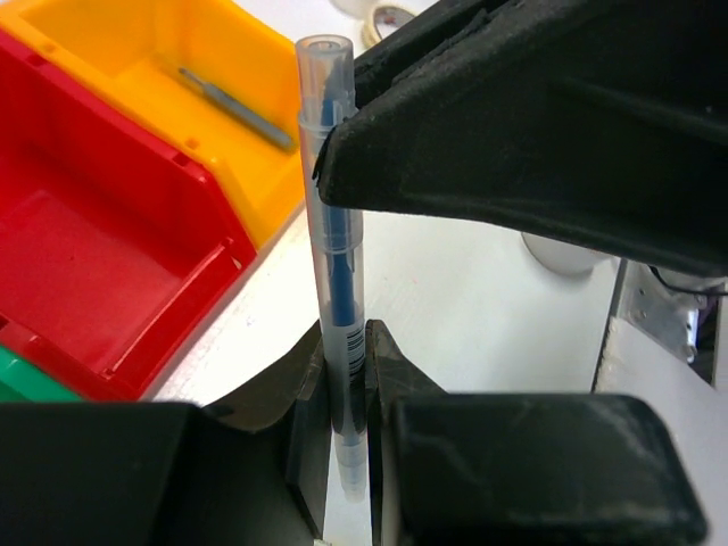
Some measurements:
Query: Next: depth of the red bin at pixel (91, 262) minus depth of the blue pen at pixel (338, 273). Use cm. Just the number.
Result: 17.6
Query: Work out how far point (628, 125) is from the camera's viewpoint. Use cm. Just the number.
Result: 6.8
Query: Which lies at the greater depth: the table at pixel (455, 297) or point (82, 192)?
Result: table at pixel (455, 297)
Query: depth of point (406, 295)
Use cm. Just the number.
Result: 34.3
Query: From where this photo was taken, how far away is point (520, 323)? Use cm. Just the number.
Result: 37.2
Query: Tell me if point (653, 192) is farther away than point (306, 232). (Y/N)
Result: N
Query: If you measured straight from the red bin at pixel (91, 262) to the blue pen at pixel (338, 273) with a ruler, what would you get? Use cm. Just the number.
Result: 24.0
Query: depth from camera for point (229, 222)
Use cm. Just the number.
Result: 25.5
